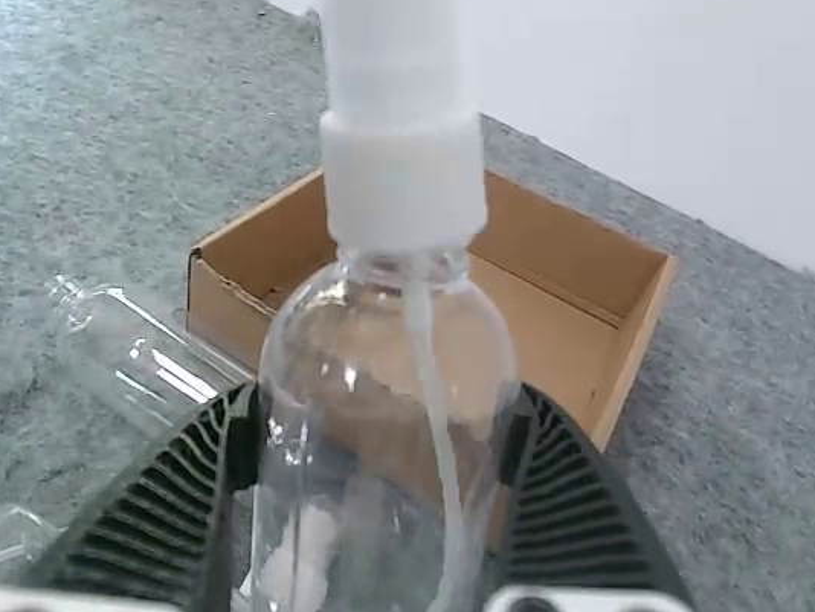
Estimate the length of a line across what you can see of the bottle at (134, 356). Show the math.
True size ≈ 3.5 cm
Edges: (106, 401), (160, 316)
Size in the image = sqrt((160 - 106)^2 + (401 - 316)^2) = 101 px
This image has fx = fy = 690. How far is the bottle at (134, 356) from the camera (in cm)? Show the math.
Depth = focal length * true size / size in the image = 690 * 3.5 / 101 = 23.9 cm
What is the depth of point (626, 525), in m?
0.085
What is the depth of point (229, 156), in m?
0.399
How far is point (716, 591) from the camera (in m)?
0.242
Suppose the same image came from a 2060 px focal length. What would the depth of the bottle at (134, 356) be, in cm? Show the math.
Depth = focal length * true size / size in the image = 2060 * 3.5 / 101 = 71.4 cm
